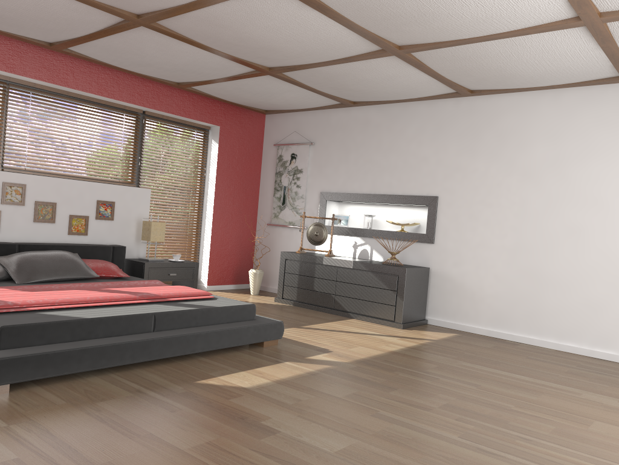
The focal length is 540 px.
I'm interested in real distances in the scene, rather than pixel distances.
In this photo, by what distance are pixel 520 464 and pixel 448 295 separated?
3355 millimetres

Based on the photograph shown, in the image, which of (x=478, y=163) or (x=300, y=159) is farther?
(x=300, y=159)

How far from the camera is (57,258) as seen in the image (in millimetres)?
4516

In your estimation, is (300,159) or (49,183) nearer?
(49,183)

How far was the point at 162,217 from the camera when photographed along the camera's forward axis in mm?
6497

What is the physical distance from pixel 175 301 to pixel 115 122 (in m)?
2.86

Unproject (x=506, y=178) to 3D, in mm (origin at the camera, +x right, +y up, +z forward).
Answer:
(1942, 528, 5290)

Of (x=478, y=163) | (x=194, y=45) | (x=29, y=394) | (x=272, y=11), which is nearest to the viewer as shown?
(x=29, y=394)

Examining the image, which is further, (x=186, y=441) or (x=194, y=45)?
(x=194, y=45)

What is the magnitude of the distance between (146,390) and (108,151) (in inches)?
146

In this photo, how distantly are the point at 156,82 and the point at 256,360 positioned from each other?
3.77 metres

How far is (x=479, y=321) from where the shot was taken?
17.7 ft

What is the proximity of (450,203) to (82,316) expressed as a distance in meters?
3.86

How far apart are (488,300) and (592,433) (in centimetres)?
260

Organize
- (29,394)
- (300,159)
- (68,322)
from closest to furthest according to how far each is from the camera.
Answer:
1. (29,394)
2. (68,322)
3. (300,159)

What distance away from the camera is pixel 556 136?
5008mm

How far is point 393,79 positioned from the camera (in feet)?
16.0

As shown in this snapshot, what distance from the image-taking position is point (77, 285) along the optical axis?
13.4 feet

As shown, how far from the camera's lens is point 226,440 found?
7.61 feet

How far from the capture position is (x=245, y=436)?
2.37 metres

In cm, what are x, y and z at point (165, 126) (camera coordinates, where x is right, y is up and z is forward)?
(-174, 128, 649)

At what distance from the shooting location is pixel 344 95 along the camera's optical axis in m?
5.70

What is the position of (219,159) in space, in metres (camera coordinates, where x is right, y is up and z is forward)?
(-1.16, 0.93, 6.86)
